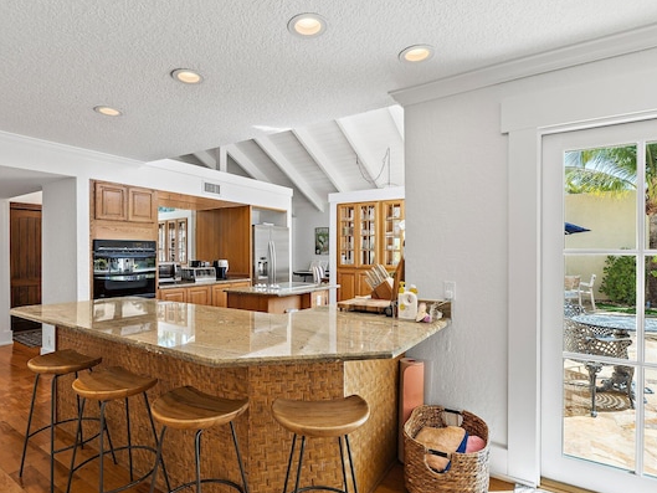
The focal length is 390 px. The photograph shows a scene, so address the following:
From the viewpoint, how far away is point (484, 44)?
2.04 metres

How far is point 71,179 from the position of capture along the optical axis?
396cm

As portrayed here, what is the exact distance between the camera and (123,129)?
328 cm

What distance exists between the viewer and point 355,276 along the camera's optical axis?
7.78m

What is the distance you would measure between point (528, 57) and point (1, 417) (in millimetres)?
4417

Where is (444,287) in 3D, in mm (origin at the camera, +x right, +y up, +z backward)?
(711, -255, -2467)

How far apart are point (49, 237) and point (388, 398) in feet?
13.8

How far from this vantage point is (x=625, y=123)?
6.75 feet

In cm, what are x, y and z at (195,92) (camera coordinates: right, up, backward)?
(-88, 102, -254)

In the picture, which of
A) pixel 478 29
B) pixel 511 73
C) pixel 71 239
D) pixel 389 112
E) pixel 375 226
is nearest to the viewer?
pixel 478 29

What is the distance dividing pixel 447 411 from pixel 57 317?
95.8 inches

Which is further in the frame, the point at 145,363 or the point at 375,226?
the point at 375,226

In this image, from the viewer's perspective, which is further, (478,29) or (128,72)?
(128,72)

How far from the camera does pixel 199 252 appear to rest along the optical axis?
22.8ft

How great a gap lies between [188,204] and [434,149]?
417 centimetres

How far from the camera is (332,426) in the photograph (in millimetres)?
1486

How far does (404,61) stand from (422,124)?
470 millimetres

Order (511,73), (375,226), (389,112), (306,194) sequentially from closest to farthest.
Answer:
(511,73), (389,112), (375,226), (306,194)

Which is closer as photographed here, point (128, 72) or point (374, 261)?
point (128, 72)

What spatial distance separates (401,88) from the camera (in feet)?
8.33

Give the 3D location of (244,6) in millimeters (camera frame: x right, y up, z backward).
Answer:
(-368, 1035, -1677)

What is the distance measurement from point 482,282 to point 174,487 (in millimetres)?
2050

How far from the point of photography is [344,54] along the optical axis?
2091mm
